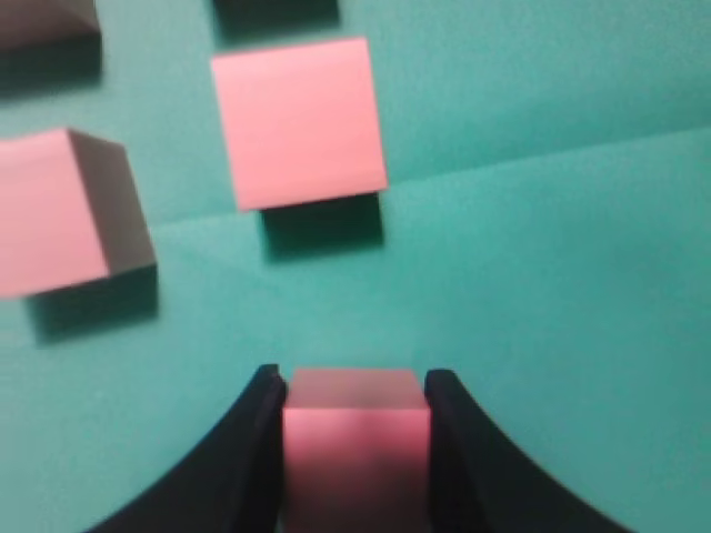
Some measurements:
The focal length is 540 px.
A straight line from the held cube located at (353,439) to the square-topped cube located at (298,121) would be 63 mm long.
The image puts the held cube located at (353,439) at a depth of 107 mm.
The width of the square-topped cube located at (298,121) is 29 mm.
